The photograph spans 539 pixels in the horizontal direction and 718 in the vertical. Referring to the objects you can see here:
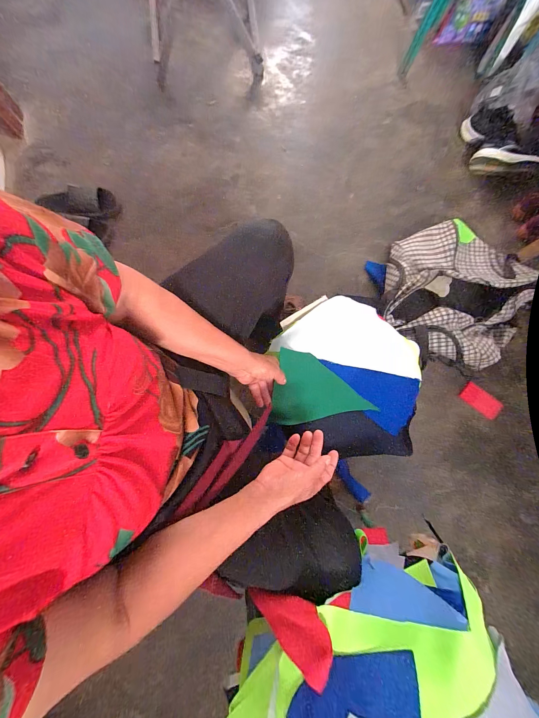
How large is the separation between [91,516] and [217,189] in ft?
3.656

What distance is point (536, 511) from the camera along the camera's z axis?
0.818 m

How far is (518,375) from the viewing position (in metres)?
0.909

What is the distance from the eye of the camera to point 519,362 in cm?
90.6

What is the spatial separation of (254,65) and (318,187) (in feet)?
1.855

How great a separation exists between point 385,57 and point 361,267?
3.083ft

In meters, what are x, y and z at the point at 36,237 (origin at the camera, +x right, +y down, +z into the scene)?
(-0.188, -0.098, 0.215)

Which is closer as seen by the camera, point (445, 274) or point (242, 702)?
point (242, 702)

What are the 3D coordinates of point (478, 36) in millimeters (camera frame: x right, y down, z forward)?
(832, -1283, 1063)

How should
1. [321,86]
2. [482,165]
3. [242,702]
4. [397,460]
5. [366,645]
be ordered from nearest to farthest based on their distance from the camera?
1. [366,645]
2. [242,702]
3. [397,460]
4. [482,165]
5. [321,86]

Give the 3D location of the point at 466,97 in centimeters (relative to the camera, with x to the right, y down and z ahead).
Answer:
(81.1, -107.9, 110.0)

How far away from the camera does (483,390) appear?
0.903 metres

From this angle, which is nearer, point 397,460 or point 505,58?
point 397,460

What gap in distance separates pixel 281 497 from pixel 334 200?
3.438 ft

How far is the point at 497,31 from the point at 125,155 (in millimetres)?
1504

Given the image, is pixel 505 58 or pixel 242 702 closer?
pixel 242 702

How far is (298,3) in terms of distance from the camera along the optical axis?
1150 millimetres

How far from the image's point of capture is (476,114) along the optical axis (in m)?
1.037

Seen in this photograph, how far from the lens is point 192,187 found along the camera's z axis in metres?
1.018

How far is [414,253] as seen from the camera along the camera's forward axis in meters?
0.904

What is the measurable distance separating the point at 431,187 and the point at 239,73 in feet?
2.942

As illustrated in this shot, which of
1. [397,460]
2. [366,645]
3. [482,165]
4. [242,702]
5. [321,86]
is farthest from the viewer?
[321,86]

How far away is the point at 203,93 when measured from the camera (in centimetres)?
106.5
